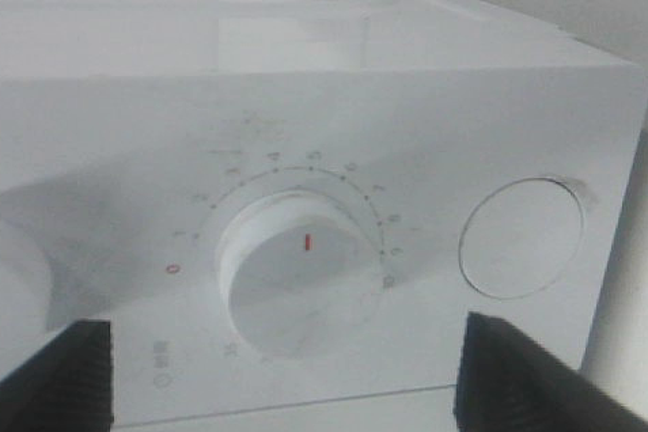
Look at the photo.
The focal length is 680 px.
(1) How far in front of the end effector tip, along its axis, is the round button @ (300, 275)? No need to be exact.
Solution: 3 centimeters
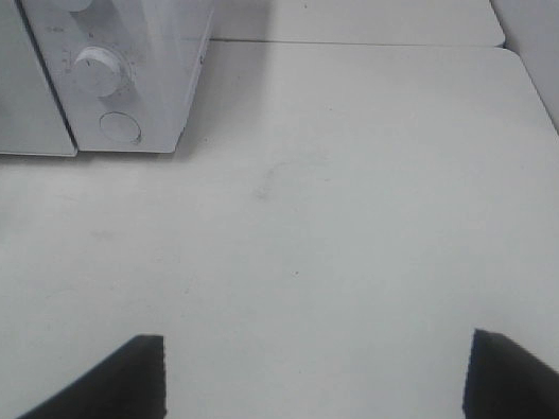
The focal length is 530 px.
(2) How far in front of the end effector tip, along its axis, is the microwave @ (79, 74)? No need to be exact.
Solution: 36 centimeters
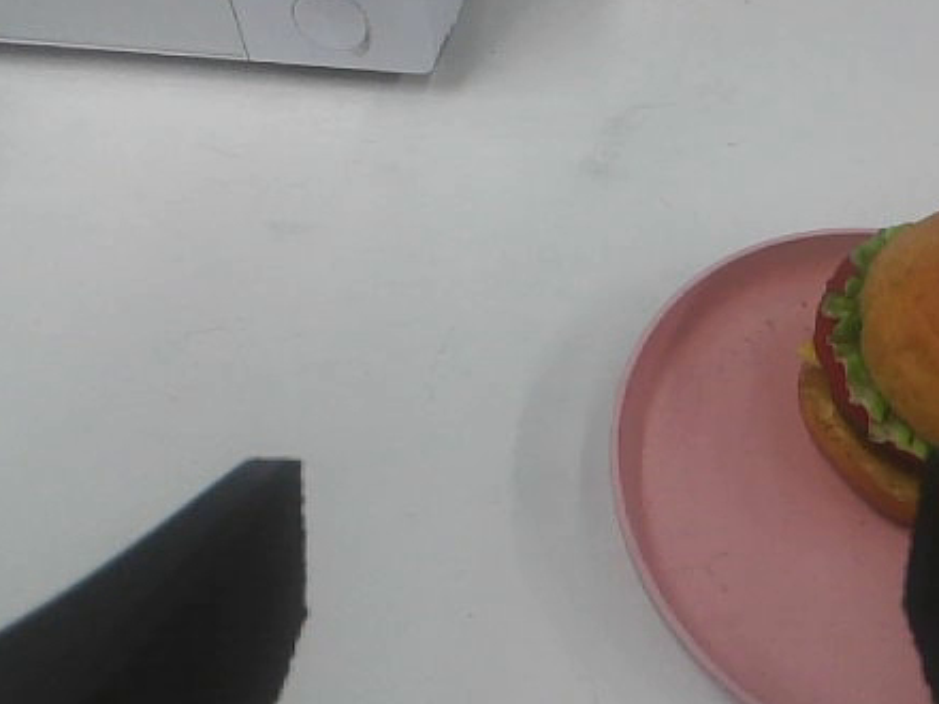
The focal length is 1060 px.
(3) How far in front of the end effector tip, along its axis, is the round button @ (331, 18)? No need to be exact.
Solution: 41 centimeters
